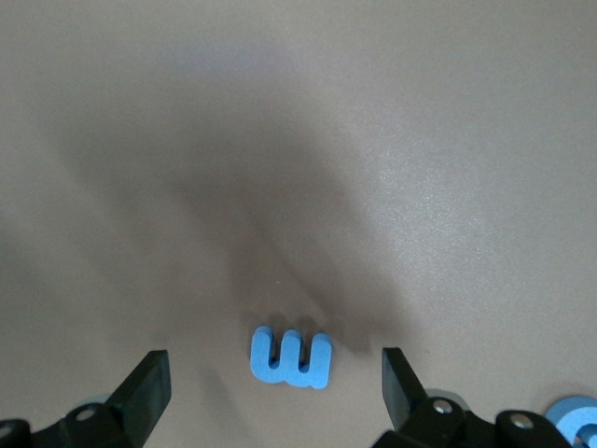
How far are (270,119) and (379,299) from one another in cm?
9.3

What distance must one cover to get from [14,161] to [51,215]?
0.099 ft

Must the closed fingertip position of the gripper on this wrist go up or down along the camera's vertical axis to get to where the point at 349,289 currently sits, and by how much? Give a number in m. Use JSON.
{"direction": "up", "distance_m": 0.031}

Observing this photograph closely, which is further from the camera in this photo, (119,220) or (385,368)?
(119,220)

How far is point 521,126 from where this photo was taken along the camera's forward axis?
0.149 meters

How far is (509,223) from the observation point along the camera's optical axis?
0.154 m

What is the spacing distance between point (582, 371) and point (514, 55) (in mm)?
140

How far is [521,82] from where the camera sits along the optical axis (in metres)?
0.147

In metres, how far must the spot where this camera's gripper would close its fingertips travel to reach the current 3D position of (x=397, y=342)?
0.055

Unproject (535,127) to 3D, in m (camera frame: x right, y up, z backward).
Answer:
(0.098, 0.041, -0.149)

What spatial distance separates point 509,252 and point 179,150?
152 millimetres

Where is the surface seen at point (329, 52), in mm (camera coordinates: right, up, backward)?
(12, 73, -152)

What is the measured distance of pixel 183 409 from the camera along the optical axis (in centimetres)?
17.6

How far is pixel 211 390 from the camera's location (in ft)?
0.571

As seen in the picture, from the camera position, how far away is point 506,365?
0.161m

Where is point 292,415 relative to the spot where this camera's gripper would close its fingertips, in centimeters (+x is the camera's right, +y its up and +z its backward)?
(0.7, -3.2, -0.8)

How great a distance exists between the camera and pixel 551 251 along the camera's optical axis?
0.506 feet

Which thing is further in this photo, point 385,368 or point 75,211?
point 75,211

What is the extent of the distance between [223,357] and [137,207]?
0.266ft

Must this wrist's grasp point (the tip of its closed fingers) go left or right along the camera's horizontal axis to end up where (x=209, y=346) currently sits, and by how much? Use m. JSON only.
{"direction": "left", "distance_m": 0.033}

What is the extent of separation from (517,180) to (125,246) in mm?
177

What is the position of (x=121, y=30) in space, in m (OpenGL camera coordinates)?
(-0.079, 0.086, -0.157)

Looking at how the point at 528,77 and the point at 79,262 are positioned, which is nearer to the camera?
the point at 528,77

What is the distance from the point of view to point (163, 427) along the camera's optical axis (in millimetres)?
178

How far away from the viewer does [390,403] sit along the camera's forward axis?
0.446 feet
